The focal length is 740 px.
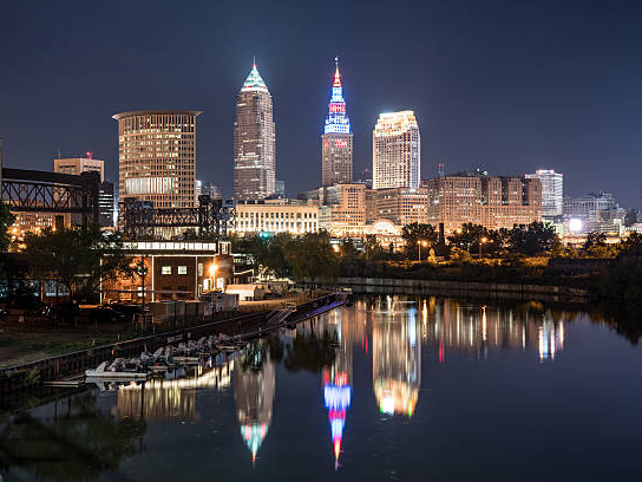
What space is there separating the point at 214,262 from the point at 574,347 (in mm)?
36437

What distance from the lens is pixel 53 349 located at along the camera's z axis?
4528 centimetres

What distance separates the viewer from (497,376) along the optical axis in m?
50.7

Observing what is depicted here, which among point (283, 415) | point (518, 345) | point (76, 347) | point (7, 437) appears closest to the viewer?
point (7, 437)

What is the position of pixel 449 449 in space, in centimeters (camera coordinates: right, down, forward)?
(574, 934, 3328)

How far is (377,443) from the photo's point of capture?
3372 centimetres

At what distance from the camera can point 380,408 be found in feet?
133

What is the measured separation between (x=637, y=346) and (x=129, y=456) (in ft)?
159

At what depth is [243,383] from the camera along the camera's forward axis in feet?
150

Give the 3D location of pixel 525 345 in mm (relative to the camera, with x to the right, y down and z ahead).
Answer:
(17652, 9006, 63932)

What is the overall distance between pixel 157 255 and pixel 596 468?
5258cm

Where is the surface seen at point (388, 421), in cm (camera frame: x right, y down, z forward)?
(345, 915, 3778)

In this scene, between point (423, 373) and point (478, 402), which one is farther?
point (423, 373)

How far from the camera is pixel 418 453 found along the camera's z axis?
1273 inches

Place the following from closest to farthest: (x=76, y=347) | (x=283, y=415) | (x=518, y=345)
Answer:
(x=283, y=415), (x=76, y=347), (x=518, y=345)

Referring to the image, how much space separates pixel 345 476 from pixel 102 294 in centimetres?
4723

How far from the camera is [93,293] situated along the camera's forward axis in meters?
63.3

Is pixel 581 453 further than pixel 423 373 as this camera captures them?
No

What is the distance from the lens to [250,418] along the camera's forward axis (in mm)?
37729

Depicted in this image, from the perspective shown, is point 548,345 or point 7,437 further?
point 548,345

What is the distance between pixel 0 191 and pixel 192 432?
4184 centimetres

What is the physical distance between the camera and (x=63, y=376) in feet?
141

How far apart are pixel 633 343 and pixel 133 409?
46.5m
